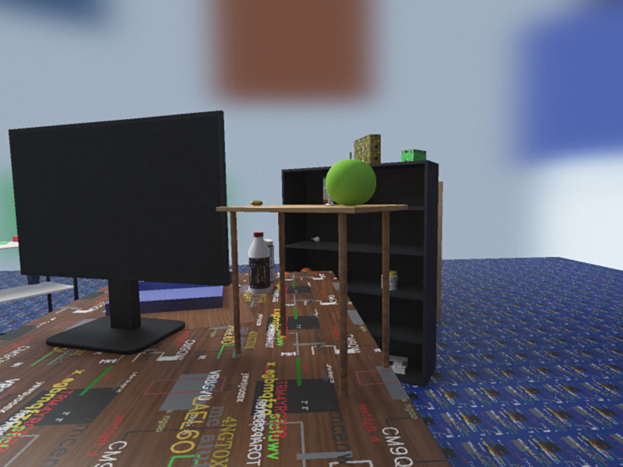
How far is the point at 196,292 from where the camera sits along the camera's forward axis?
1.116m

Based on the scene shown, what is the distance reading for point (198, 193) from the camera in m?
0.691

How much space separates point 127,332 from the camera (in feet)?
2.492

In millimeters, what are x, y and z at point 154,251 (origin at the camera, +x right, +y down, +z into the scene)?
(-304, 35, 729)

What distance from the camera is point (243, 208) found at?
61.1 cm

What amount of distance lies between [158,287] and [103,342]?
45.6cm

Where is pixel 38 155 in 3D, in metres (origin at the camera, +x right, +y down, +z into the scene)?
(-0.572, -0.164, 0.788)

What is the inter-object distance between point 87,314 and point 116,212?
33.8cm

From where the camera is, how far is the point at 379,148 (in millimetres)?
1979

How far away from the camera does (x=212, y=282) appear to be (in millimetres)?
700

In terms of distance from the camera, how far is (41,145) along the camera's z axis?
0.783m

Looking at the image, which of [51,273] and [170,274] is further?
[51,273]

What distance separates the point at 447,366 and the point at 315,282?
4.377ft

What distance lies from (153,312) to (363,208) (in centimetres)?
67.2

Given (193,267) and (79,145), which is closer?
(193,267)

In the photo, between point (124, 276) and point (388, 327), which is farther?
point (124, 276)

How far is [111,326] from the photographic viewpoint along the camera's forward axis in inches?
31.02
